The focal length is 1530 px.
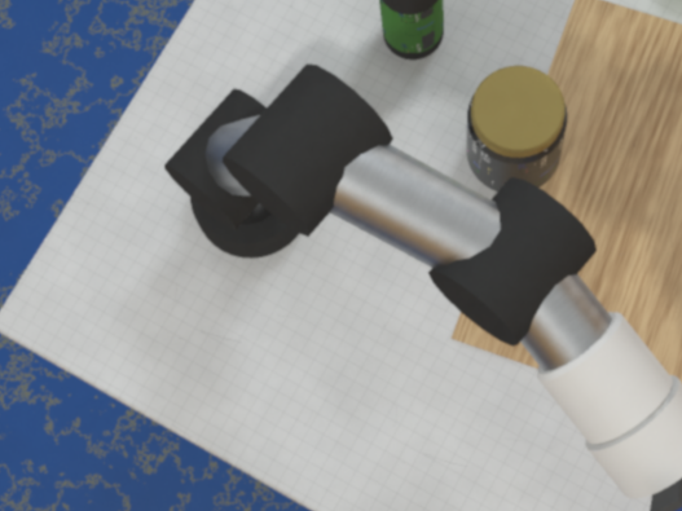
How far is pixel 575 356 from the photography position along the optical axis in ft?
3.250

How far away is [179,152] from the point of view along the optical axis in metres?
1.187

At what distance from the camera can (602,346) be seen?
0.985m

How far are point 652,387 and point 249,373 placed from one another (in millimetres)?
397

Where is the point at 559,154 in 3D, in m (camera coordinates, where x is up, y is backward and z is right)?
(0.083, -1.264, 0.180)

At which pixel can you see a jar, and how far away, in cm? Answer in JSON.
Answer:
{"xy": [515, 127], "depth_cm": 120.5}

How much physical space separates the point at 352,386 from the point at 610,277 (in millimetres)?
232

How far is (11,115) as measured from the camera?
2.240m

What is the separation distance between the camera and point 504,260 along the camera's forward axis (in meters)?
0.971

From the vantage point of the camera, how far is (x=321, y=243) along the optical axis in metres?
1.302

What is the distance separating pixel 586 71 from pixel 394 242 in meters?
0.411

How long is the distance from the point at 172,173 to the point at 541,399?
0.352m

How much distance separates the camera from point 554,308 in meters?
0.985

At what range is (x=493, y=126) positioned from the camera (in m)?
1.207

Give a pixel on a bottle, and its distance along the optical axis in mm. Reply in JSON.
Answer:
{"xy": [410, 0], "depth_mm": 1231}

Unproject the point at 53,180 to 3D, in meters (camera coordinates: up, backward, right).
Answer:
(0.108, -2.207, -0.415)
